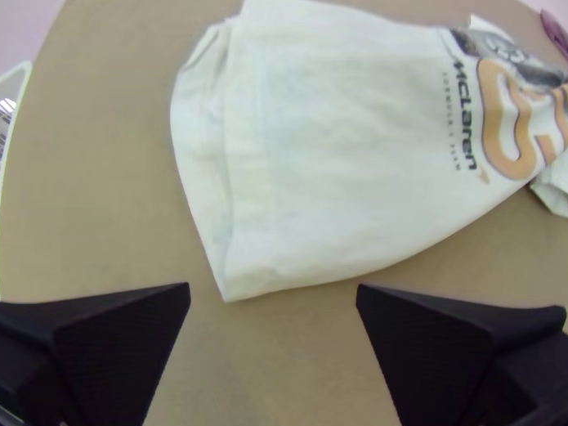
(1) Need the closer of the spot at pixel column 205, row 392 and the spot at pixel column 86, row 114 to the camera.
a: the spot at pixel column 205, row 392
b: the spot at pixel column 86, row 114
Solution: a
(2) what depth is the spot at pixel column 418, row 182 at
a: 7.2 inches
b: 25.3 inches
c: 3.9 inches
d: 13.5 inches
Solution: a
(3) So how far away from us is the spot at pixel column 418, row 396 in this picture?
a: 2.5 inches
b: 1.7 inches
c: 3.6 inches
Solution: a
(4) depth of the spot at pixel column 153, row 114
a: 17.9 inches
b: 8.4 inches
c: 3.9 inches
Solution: b
